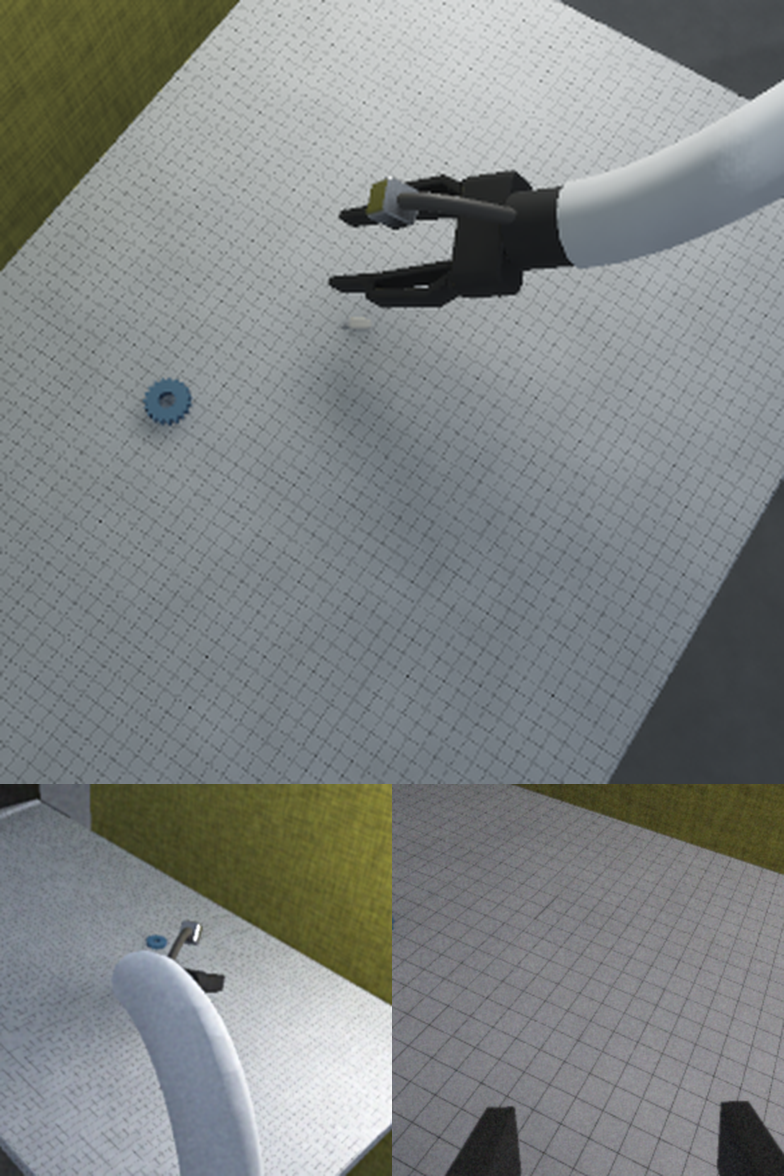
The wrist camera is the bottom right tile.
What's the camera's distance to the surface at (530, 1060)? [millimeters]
It's roughly 189 mm from the lens.
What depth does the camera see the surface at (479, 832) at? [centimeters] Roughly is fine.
Close to 32 cm.
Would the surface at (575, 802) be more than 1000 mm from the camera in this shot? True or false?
False
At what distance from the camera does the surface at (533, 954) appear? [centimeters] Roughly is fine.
That's 23 cm.
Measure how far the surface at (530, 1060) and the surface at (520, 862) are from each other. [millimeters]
It comes to 164 mm.
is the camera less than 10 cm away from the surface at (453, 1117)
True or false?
False
